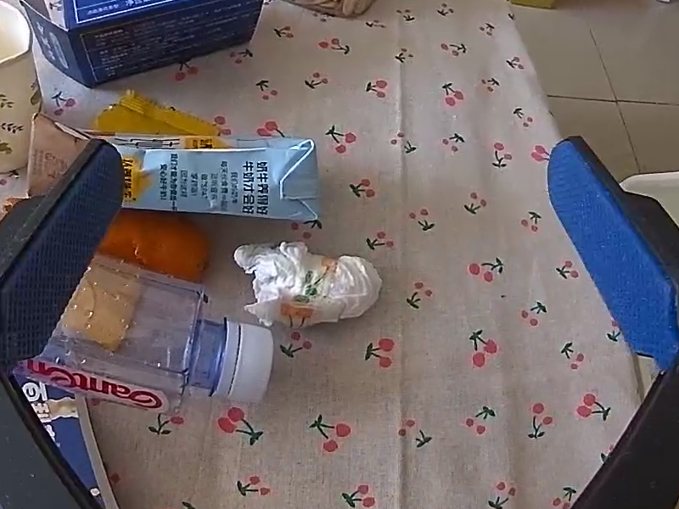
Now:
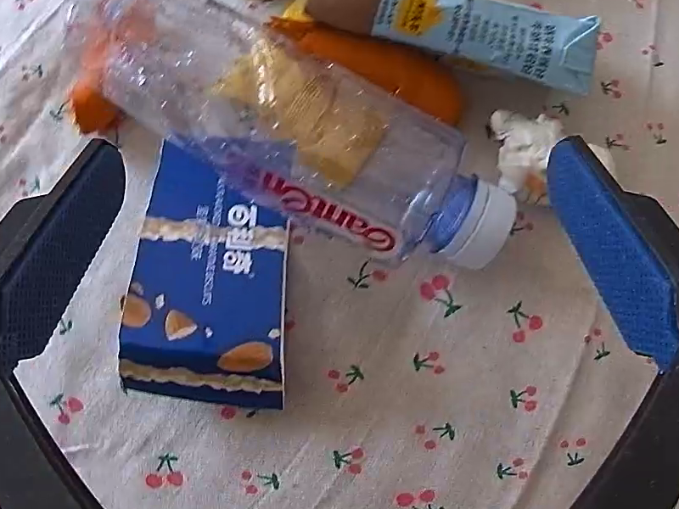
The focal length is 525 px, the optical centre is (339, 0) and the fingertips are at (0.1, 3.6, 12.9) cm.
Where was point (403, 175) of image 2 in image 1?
[151, 337]
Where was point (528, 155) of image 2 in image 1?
[277, 286]
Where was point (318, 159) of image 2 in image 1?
[66, 339]
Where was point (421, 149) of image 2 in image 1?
[155, 313]
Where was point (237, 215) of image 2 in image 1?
[29, 392]
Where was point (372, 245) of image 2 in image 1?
[143, 405]
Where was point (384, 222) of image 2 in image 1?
[143, 385]
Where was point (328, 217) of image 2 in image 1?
[93, 388]
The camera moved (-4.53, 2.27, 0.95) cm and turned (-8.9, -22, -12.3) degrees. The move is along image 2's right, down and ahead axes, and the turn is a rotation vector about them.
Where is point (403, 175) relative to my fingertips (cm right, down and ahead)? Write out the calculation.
Same point in image 1: (151, 337)
Lens distortion: too large to triangulate
Depth by eye ≈ 16.2 cm
Right of the camera ≈ 2.1 cm
Down from the camera ≈ 5.6 cm
From the fingertips = (right, down, depth) − fingertips = (2.1, 5.6, 16.2) − (0.1, 3.6, 12.9) = (2.0, 2.0, 3.3) cm
If I closed now, would that point be between the fingertips? no
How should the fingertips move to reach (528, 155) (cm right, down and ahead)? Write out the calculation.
Same point in image 1: (277, 286)
Lens distortion: too large to triangulate
Depth by eye ≈ 19.1 cm
Right of the camera ≈ 7.5 cm
Down from the camera ≈ 6.1 cm
From the fingertips = (right, down, depth) − fingertips = (7.5, 6.1, 19.1) − (0.1, 3.6, 12.9) = (7.4, 2.5, 6.2) cm
If I closed now, would that point be between the fingertips? no
